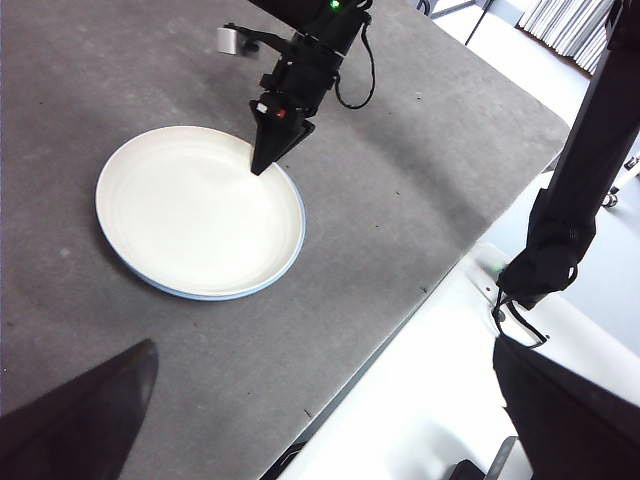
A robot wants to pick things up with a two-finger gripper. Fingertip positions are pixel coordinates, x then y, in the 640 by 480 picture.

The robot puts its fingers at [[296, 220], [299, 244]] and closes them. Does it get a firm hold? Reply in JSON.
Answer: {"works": false, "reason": "too_narrow"}

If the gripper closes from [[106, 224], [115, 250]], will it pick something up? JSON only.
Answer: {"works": false, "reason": "too_narrow"}

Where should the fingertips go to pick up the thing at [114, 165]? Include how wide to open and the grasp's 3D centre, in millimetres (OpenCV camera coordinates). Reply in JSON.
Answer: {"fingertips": [[284, 229], [311, 235]], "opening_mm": 34, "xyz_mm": [-36, -10, 550]}

